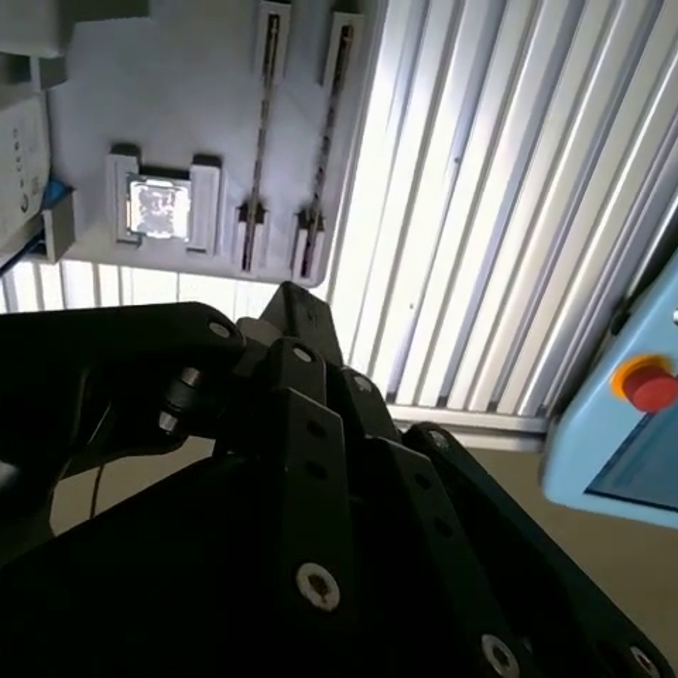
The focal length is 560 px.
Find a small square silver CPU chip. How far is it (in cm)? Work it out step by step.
Position in the image: (157, 201)
Endpoints: (127, 206), (189, 209)
Size in the image = √((189 - 127)² + (209 - 206)²) = 62 px
True size ≈ 3.7 cm
Distance = focal length · true size / size in the image = 560 · 3.7 / 62 = 33.4 cm
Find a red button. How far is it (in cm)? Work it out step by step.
Position in the image: (650, 387)
Endpoints: (634, 370), (670, 406)
Size in the image = √((670 - 634)² + (406 - 370)²) = 51 px
True size ≈ 3.0 cm
Distance = focal length · true size / size in the image = 560 · 3.0 / 51 = 32.9 cm
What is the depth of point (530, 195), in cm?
33.8
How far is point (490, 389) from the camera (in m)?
0.42
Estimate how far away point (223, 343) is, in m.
0.11
